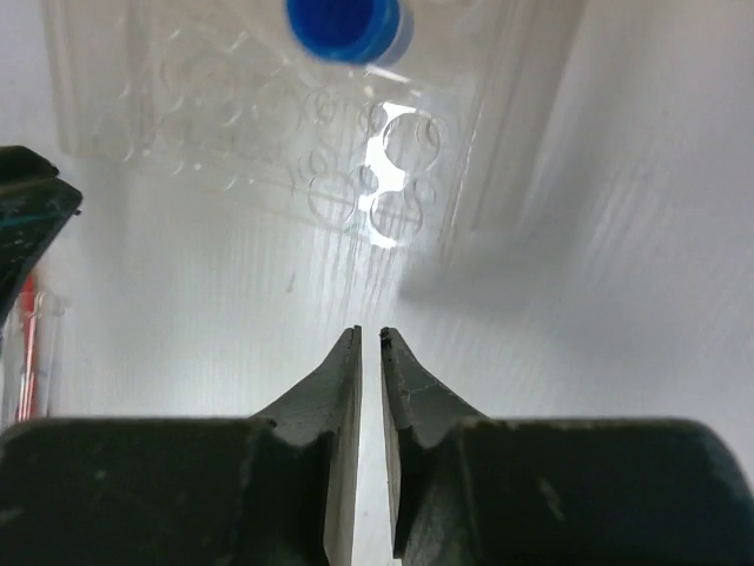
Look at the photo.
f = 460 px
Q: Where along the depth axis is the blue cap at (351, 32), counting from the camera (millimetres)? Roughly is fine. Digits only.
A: 55
